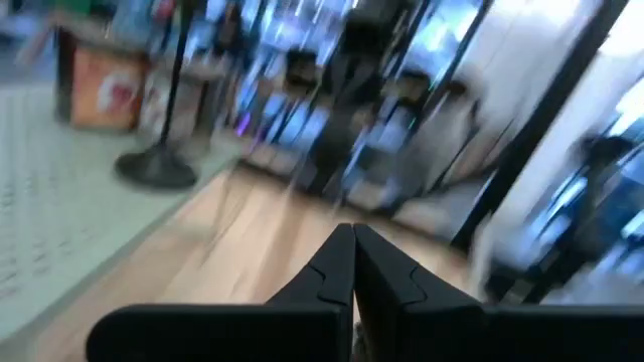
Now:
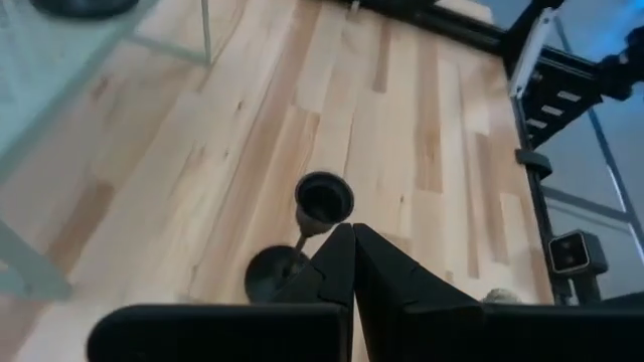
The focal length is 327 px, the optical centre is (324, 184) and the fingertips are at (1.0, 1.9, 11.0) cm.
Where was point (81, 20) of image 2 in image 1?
[155, 189]
